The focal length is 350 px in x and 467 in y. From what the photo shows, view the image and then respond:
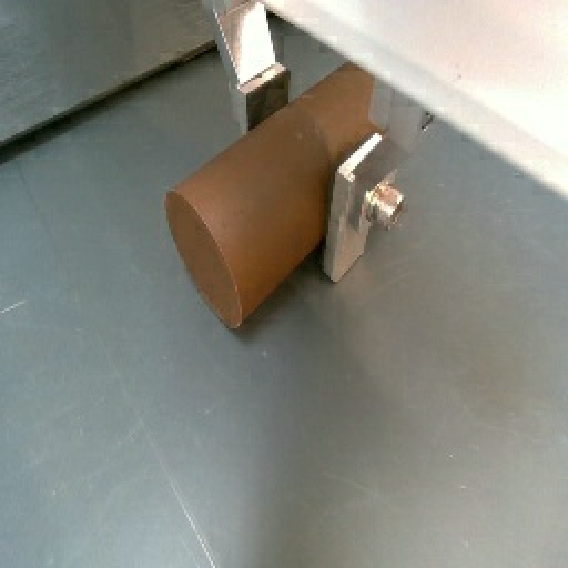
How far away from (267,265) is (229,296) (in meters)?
0.015

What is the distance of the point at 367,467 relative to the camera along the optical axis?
0.107m

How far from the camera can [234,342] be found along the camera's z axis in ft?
0.413

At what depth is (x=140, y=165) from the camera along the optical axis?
170 mm

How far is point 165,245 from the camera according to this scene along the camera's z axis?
14.7 cm

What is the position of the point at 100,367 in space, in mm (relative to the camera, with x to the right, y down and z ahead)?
(-62, 21, 121)

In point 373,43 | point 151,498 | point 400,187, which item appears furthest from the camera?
point 400,187

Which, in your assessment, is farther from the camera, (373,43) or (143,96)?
(143,96)

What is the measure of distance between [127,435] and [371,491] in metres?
0.077

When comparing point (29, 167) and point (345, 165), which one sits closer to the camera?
point (345, 165)

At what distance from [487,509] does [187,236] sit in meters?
0.115

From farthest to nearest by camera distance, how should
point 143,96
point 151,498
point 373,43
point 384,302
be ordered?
point 143,96 → point 384,302 → point 151,498 → point 373,43

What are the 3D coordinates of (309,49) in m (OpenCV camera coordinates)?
(0.021, -0.116, 0.225)

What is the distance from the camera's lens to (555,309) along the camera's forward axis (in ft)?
0.443

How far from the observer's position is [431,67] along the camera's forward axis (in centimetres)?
6.9

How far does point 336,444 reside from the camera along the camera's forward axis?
0.110 metres

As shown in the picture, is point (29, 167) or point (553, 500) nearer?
point (553, 500)

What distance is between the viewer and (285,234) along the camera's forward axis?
11.9cm

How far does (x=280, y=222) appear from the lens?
0.117 metres

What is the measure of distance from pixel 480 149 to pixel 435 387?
0.113 m

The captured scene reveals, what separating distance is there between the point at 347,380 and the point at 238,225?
5.4 centimetres

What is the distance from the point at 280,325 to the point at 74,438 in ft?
0.241

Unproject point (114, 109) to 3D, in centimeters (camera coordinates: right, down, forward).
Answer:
(-9.0, -7.3, 19.1)
